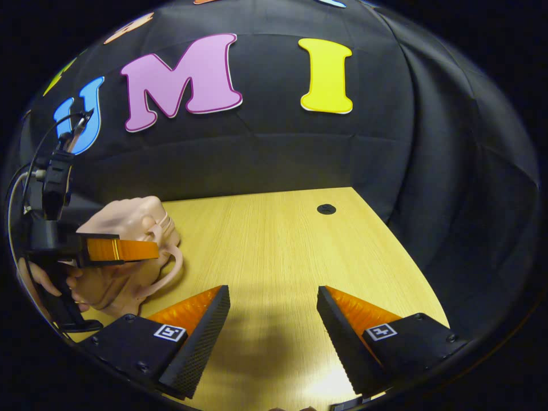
Q: Quick check: how far is pixel (x=256, y=268) from pixel (x=343, y=241) (inches)?
A: 7.9 in
Q: Going by depth from the camera, is pixel (x=297, y=241) the nearer one relative to pixel (x=308, y=273)? (yes/no)
A: no
Q: How far does the camera sit from pixel (x=412, y=140) (inches)?
A: 19.5 in
Q: How far away does pixel (x=343, y=241) sit from the point where this was shot (inches)?
A: 15.0 in
